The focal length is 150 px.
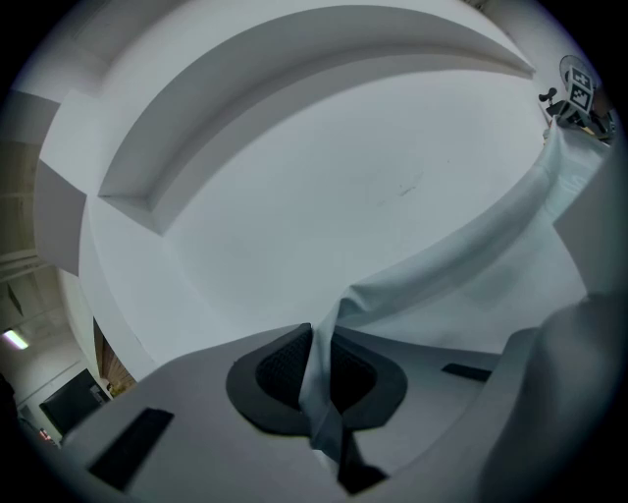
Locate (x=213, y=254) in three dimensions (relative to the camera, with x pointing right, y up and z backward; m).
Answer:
(-0.186, -0.005, -0.247)

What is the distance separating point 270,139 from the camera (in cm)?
21.0

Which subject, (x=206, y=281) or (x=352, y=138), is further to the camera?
(x=206, y=281)

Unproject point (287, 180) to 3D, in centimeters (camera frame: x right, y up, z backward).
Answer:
(-4.2, 11.8, -22.6)

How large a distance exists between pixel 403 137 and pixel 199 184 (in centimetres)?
39.0

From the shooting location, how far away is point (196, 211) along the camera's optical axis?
0.23 metres

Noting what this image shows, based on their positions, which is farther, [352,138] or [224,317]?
[224,317]

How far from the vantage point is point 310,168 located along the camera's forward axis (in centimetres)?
22.2

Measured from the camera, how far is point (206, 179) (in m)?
0.22

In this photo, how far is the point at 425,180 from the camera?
211 millimetres

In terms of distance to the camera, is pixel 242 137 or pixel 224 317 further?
pixel 224 317

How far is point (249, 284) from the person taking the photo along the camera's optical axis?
10.10 inches

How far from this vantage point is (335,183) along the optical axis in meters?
0.22

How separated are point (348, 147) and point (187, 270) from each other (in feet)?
1.26

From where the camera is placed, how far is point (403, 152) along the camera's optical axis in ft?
0.69

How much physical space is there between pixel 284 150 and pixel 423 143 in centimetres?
26.4

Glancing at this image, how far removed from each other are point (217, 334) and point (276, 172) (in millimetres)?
351

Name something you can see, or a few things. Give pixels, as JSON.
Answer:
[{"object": "cloth", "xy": [325, 402]}]
